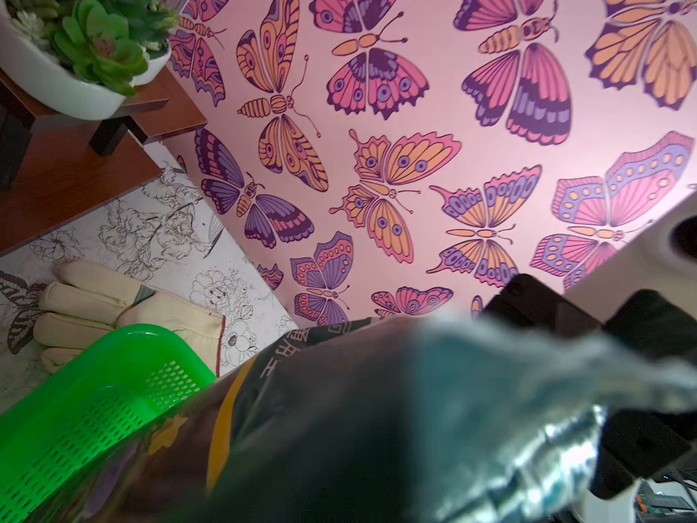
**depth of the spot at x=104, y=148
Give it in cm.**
41 centimeters.

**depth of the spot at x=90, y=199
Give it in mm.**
387 millimeters.

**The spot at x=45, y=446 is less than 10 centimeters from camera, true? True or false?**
False.

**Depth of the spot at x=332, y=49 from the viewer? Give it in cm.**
49 centimeters.

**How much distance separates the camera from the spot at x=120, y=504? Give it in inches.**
3 inches.

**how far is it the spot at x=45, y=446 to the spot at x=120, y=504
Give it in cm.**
33 centimeters.

